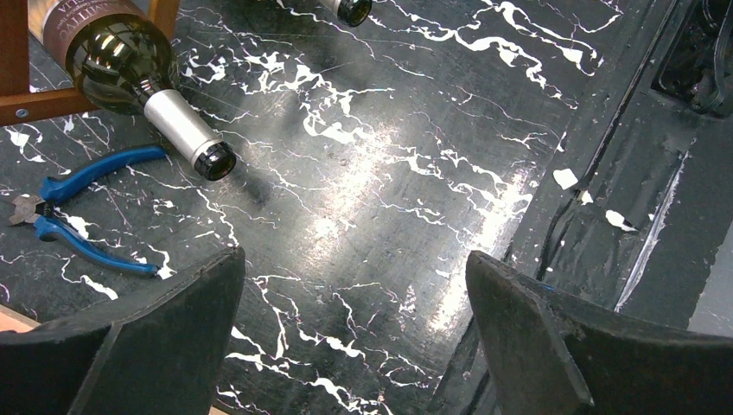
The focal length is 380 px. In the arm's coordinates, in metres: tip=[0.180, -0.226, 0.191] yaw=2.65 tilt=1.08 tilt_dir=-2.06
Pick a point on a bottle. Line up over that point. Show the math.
Bottle: pixel (98, 35)
Going straight down, the gripper lands at: (360, 273)
Error right in the picture ~ -0.176 m
Error up in the picture ~ 0.154 m
Picture right, in the arm's axes = (cos(yaw), sin(yaw)) = (cos(2.65), sin(2.65)) = (-0.882, 0.472)
Picture up, in the arm's axes = (-sin(yaw), cos(yaw)) = (-0.472, -0.882)
Move = error right * picture right + error up * picture up = -0.176 * (-0.882, 0.472) + 0.154 * (-0.472, -0.882) = (0.083, -0.219) m
Target = tip + move = (0.180, -0.226) + (0.083, -0.219) = (0.263, -0.445) m
Length of the move = sqrt(0.083**2 + (-0.219)**2) = 0.234 m
Already lined up (within 0.02 m)? 0.234 >= 0.02, so no
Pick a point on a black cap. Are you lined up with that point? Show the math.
Black cap: pixel (214, 163)
Going straight down, the gripper lands at: (360, 273)
Error right in the picture ~ -0.098 m
Error up in the picture ~ 0.070 m
Picture right, in the arm's axes = (cos(yaw), sin(yaw)) = (cos(2.65), sin(2.65)) = (-0.882, 0.472)
Picture up, in the arm's axes = (-sin(yaw), cos(yaw)) = (-0.472, -0.882)
Move = error right * picture right + error up * picture up = -0.098 * (-0.882, 0.472) + 0.070 * (-0.472, -0.882) = (0.053, -0.108) m
Target = tip + move = (0.180, -0.226) + (0.053, -0.108) = (0.233, -0.334) m
Length of the move = sqrt(0.053**2 + (-0.108)**2) = 0.120 m
Lined up (within 0.02 m)? 0.120 >= 0.02, so no
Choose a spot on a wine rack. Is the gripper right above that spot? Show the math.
Wine rack: pixel (26, 105)
Going straight down, the gripper lands at: (360, 273)
Error right in the picture ~ -0.240 m
Error up in the picture ~ 0.115 m
Picture right, in the arm's axes = (cos(yaw), sin(yaw)) = (cos(2.65), sin(2.65)) = (-0.882, 0.472)
Picture up, in the arm's axes = (-sin(yaw), cos(yaw)) = (-0.472, -0.882)
Move = error right * picture right + error up * picture up = -0.240 * (-0.882, 0.472) + 0.115 * (-0.472, -0.882) = (0.157, -0.215) m
Target = tip + move = (0.180, -0.226) + (0.157, -0.215) = (0.337, -0.441) m
Length of the move = sqrt(0.157**2 + (-0.215)**2) = 0.266 m
Lined up (within 0.02 m)? 0.266 >= 0.02, so no
